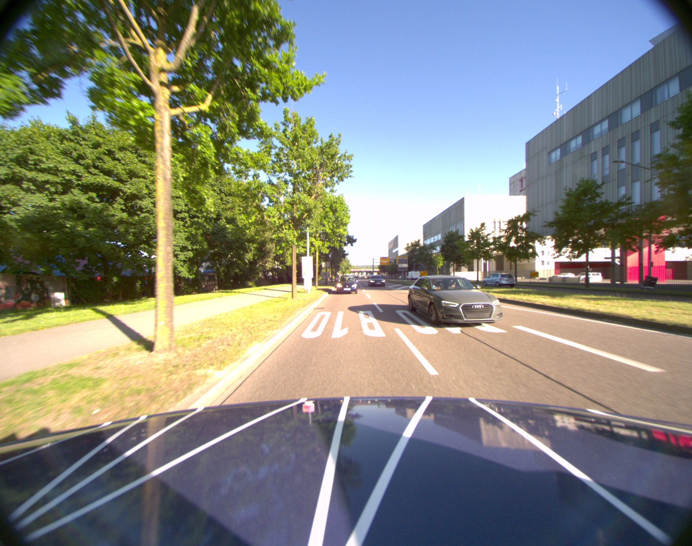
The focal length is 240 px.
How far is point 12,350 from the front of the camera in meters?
4.98

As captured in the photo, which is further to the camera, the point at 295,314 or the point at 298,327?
the point at 295,314

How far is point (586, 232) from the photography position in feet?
71.6

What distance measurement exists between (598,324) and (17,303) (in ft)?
79.3

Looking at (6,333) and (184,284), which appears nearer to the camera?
(6,333)

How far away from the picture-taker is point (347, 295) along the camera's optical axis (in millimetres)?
18764

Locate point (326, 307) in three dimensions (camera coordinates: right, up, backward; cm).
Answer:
(-107, -161, -1244)

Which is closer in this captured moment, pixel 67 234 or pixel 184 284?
pixel 67 234

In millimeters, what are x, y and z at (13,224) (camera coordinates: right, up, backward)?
(-14024, 2148, -10198)

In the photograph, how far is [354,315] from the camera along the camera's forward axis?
31.3 ft

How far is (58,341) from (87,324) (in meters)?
1.91

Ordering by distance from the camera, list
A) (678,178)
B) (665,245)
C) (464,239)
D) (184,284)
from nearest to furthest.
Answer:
(678,178)
(665,245)
(184,284)
(464,239)

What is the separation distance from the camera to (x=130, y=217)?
1499 cm

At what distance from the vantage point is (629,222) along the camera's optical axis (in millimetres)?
18394

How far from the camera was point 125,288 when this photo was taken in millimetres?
17709

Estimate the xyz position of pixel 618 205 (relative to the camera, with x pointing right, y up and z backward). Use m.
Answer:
(24.64, 6.42, -22.12)

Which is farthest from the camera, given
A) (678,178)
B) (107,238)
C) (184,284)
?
(184,284)

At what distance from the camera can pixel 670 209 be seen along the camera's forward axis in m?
15.7

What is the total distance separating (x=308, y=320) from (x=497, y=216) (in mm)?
68563

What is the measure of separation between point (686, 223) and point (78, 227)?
3739 centimetres

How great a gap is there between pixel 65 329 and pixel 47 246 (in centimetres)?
832

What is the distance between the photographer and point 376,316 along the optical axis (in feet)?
30.9

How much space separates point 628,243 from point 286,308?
27.5 m
